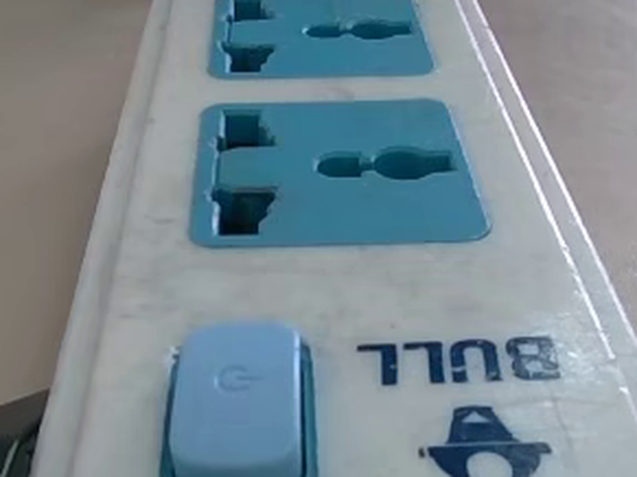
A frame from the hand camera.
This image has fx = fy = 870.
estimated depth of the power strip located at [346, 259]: 3.6 inches
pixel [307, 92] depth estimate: 5.0 inches
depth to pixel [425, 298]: 3.4 inches
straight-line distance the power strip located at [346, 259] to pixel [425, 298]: 0.4 inches
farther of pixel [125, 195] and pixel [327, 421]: Pixel [125, 195]
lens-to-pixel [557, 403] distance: 3.0 inches
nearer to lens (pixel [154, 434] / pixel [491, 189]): Pixel [154, 434]
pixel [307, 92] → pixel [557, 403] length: 2.6 inches
